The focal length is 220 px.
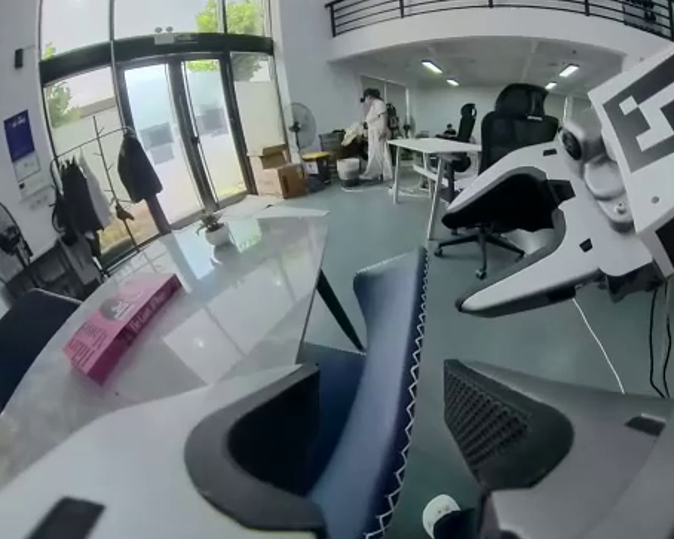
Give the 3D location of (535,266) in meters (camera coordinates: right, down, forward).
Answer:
(0.110, 0.000, 0.097)

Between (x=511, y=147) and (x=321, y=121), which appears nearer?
(x=511, y=147)

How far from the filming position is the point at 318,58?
3374mm

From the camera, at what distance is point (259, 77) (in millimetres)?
3100

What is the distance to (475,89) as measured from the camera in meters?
4.24

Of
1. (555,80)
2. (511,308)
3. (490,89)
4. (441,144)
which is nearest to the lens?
(511,308)

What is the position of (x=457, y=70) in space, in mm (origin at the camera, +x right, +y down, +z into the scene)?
(2797, -4996, 3854)

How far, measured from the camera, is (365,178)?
3.69 meters

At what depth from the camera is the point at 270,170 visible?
331.2 cm

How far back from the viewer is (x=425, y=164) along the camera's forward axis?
81.98 inches

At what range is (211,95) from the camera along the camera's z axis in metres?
2.75

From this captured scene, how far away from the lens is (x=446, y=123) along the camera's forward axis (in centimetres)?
522.7

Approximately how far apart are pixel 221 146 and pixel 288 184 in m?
1.28

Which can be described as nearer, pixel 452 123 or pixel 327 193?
pixel 327 193

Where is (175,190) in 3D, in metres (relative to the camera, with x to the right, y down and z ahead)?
(-2.400, -1.097, 2.946)

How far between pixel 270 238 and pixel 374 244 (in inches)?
56.96

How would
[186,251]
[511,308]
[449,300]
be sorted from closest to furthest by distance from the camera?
[511,308]
[186,251]
[449,300]

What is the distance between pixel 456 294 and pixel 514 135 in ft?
3.17

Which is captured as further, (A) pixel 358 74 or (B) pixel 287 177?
(A) pixel 358 74

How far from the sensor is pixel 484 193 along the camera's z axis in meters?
0.14

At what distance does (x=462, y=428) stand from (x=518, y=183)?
160 millimetres

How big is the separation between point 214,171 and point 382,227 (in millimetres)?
2909

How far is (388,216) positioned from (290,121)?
2.77m
